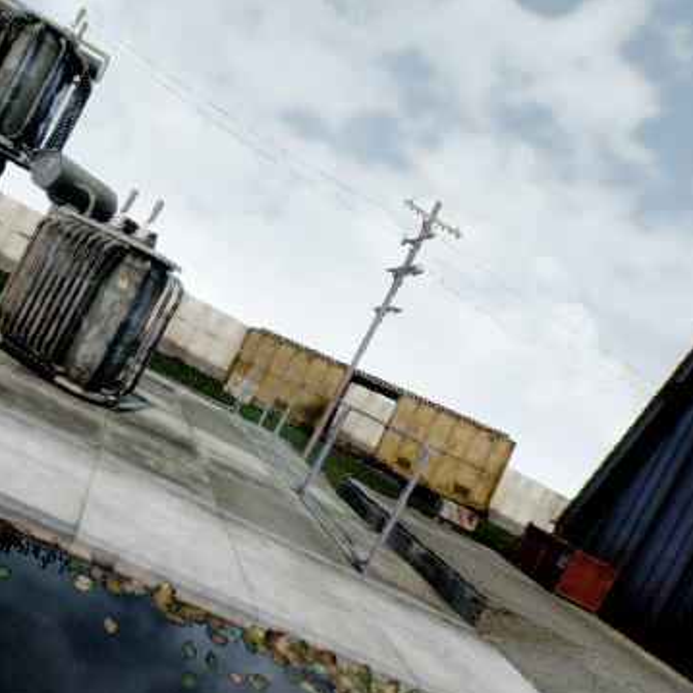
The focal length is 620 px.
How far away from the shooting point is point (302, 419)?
28216 millimetres

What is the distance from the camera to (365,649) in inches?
249

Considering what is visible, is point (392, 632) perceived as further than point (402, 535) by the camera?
No

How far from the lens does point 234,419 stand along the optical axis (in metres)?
20.2

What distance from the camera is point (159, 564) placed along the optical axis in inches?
213

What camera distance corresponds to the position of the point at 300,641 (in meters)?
5.70

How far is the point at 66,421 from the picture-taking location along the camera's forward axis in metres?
8.40

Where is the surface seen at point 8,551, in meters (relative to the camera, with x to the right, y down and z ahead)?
(-2.70, 1.64, 4.50)

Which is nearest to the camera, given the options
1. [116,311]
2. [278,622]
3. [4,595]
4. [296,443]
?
[4,595]

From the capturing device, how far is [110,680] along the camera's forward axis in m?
3.74

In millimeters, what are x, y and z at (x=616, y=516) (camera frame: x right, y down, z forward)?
(6693, 4381, 17042)

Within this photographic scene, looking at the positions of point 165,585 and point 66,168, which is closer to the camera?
point 165,585

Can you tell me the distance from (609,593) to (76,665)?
15202 millimetres

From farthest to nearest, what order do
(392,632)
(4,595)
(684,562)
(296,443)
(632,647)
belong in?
(296,443) → (684,562) → (632,647) → (392,632) → (4,595)

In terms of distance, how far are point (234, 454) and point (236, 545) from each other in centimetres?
639

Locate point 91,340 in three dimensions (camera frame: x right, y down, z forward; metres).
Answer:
(-4.55, -0.10, 10.39)

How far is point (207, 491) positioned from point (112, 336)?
10.7ft

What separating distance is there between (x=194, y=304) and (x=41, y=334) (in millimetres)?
23787

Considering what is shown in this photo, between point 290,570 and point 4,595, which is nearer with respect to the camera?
point 4,595

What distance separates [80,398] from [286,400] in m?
18.2

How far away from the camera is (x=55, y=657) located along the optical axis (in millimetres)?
3622

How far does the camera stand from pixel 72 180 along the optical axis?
449 inches

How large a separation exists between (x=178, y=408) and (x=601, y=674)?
35.1 feet
